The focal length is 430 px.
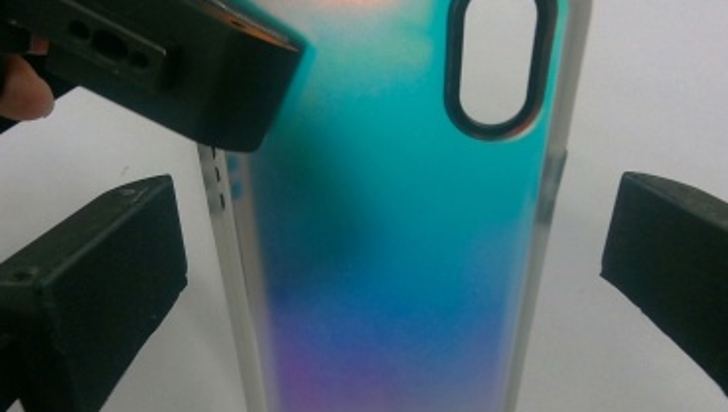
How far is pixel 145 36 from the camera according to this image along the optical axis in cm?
6.9

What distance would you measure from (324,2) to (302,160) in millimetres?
31

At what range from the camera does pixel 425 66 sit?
0.079 meters

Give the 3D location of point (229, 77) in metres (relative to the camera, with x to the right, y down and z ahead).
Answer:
(-0.023, -0.022, 0.073)

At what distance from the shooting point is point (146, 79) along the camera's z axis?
0.071 m

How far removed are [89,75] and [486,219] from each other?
0.262 feet

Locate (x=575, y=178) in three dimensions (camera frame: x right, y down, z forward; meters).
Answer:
(0.112, -0.015, 0.227)

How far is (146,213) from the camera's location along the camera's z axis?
0.073m

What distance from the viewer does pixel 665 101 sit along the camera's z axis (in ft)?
0.804

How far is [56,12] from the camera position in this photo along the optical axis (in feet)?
0.219

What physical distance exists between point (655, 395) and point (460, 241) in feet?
0.420

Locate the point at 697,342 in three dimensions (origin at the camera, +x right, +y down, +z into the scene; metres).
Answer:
(0.054, 0.022, 0.070)

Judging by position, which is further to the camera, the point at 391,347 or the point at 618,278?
the point at 391,347

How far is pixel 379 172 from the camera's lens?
3.51 inches

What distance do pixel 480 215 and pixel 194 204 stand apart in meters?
0.224

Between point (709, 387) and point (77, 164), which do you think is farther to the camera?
point (77, 164)

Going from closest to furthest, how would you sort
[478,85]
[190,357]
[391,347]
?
[391,347]
[190,357]
[478,85]

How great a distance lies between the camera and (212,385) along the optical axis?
0.199 m

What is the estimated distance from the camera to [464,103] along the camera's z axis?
0.279 meters

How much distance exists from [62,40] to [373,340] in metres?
0.090

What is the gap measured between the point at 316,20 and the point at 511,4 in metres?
0.310

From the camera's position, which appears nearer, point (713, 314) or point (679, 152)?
point (713, 314)

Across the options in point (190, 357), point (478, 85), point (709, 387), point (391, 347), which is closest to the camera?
point (391, 347)
